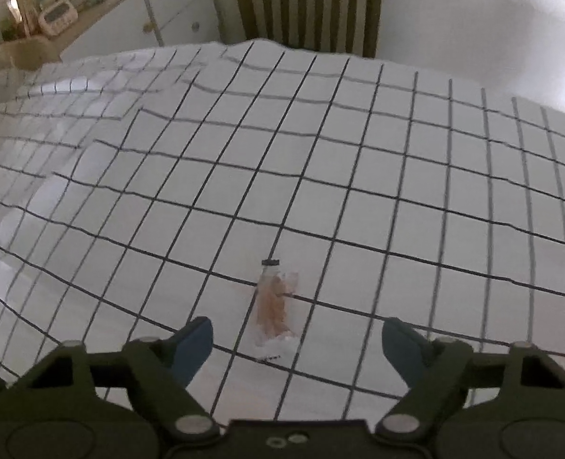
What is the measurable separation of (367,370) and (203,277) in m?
0.125

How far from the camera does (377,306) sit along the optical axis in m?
0.213

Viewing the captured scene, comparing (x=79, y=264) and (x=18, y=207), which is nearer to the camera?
(x=79, y=264)

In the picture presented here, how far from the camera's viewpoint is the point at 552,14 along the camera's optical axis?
0.590 m

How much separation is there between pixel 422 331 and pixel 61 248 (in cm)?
29.5

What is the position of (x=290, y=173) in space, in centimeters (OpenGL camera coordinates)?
(0.6, 4.5, -27.6)

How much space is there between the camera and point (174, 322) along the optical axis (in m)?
0.222

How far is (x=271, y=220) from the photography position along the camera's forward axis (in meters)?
0.255

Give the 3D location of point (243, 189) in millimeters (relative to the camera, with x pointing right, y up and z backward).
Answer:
(-30, 31, -273)

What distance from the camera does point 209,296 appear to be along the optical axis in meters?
0.230

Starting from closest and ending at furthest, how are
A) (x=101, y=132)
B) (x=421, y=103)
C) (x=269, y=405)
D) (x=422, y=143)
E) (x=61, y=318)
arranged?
(x=269, y=405)
(x=61, y=318)
(x=422, y=143)
(x=421, y=103)
(x=101, y=132)

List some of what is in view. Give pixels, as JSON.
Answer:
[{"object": "clear packet", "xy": [276, 302]}]

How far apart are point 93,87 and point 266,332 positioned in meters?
0.397

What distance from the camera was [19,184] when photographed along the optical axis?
1.060ft

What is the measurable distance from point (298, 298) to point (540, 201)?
0.717 ft

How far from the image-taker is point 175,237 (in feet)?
0.845

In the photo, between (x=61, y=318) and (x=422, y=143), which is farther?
(x=422, y=143)

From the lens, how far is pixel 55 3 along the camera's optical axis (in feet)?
1.583
